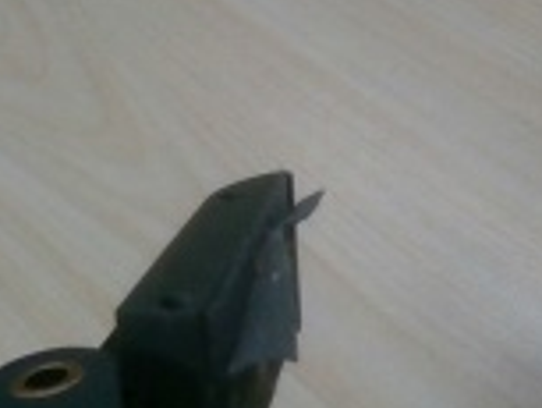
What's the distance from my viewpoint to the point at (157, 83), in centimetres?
20.6
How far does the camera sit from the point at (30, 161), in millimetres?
204
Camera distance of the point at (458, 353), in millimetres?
145
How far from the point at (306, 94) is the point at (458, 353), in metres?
0.077
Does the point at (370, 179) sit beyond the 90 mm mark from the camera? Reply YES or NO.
YES
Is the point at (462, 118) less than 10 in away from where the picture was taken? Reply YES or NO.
YES
